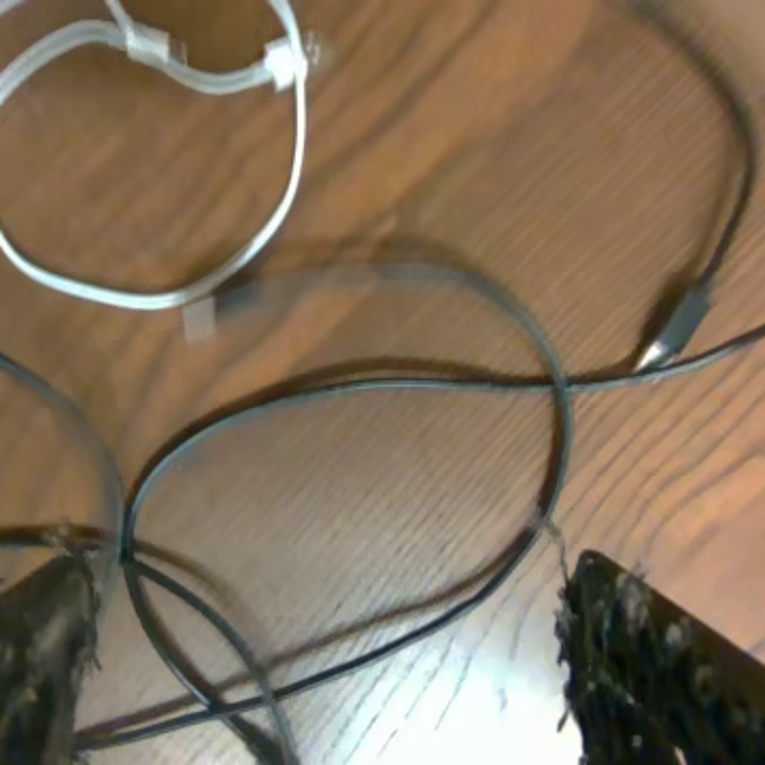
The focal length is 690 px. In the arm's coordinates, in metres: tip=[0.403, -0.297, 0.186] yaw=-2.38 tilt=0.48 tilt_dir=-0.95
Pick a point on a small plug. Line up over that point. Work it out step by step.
Small plug: at (687, 315)
Going straight down, the gripper lands at: (282, 486)
Gap right in the image ≈ 0.168 m
Gap up in the image ≈ 0.072 m
Image right, in the arm's axes = (cos(yaw), sin(yaw)) = (cos(-2.38), sin(-2.38)) = (-0.724, -0.690)
Image up, in the arm's axes = (-sin(yaw), cos(yaw)) = (0.690, -0.724)
Move = gap right × image right + gap up × image up = 0.168 × (-0.724, -0.690) + 0.072 × (0.690, -0.724) = (-0.072, -0.168) m
Target = tip + move = (0.403, -0.297) + (-0.072, -0.168) = (0.331, -0.465) m
Length of the move = √((-0.072)² + (-0.168)²) = 0.183 m
Lined up to begin with (within 0.02 m)? 0.183 ≥ 0.02, so no
